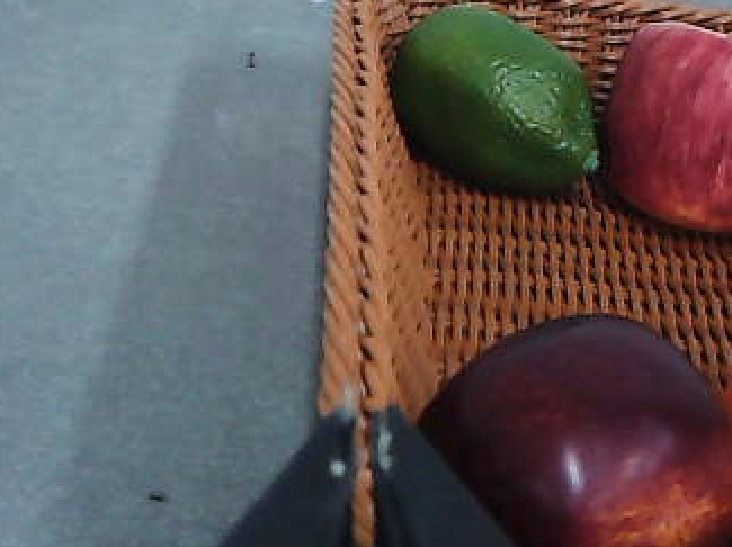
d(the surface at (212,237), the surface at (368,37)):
87 mm
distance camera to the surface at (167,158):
386 mm
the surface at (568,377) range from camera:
211 mm
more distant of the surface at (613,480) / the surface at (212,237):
The surface at (212,237)
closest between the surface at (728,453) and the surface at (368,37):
The surface at (728,453)
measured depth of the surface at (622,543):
199 mm
